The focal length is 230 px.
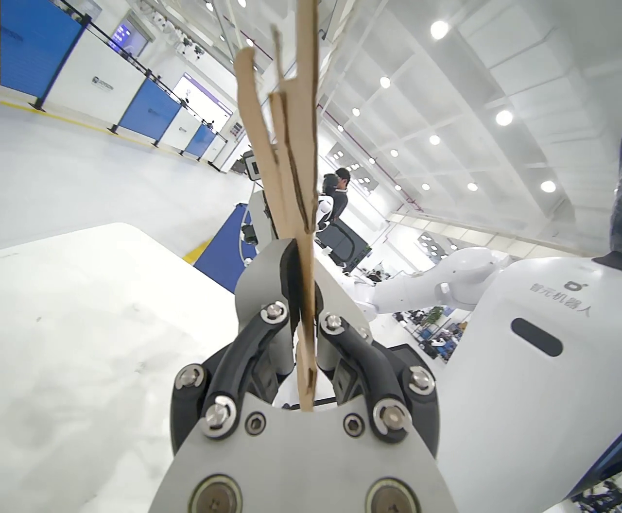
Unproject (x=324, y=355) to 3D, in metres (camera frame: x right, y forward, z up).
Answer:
(0.009, 0.089, -0.036)

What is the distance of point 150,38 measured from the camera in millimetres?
4721

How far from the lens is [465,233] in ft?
21.576

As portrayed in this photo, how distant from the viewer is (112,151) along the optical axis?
2.812 meters

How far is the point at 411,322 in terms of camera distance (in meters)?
7.456

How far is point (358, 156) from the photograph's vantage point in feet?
24.893

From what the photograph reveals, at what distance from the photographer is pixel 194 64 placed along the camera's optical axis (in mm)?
5463

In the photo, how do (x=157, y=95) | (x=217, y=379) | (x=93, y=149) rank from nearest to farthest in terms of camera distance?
(x=217, y=379) < (x=93, y=149) < (x=157, y=95)

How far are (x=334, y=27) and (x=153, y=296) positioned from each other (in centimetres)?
735.9

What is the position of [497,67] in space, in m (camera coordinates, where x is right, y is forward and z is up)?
(3.624, 3.901, 3.631)

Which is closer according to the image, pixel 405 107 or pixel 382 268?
pixel 405 107

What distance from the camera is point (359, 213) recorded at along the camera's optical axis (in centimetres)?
727.6

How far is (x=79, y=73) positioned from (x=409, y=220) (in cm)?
785.1

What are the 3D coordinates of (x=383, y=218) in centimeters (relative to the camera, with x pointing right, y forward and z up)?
(257.3, 736.2, 138.8)

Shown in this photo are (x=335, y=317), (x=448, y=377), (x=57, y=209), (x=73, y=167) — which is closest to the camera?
(x=335, y=317)

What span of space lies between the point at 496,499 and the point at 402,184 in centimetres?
832.0

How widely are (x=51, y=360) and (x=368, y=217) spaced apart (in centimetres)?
754.2

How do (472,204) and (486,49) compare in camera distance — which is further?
(472,204)

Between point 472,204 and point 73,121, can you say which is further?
point 472,204

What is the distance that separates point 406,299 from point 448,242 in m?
7.594

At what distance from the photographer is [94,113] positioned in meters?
2.855

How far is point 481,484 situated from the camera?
27.0 cm

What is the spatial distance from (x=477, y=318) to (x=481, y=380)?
10.3 cm
